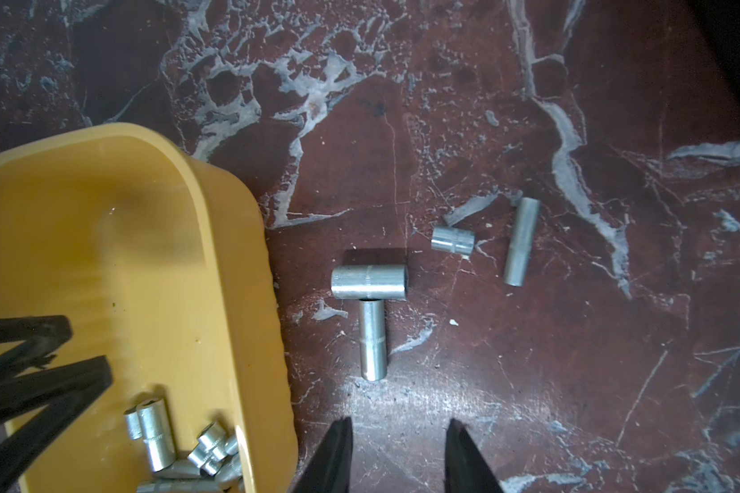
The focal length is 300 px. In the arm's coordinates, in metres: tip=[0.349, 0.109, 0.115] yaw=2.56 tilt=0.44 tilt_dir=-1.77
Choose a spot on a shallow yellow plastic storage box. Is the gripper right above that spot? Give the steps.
Shallow yellow plastic storage box: at (120, 233)
Going straight down, the gripper lands at: (424, 337)
Offset right in the image ≈ -0.231 m
Offset up in the image ≈ 0.062 m
Image right, in the arm's axes = (cos(yaw), sin(yaw)) = (cos(2.56), sin(2.56)) = (-0.836, 0.549)
Image up, in the arm's axes = (-sin(yaw), cos(yaw)) = (-0.549, -0.836)
Move = offset right * image right + offset up * image up = -0.231 * (-0.836, 0.549) + 0.062 * (-0.549, -0.836) = (0.159, -0.179) m
Target = tip + move = (0.349, 0.109) + (0.159, -0.179) = (0.508, -0.070) m
Length of the move = sqrt(0.159^2 + (-0.179)^2) = 0.239 m
Lined up (within 0.02 m)? 0.239 >= 0.02, so no
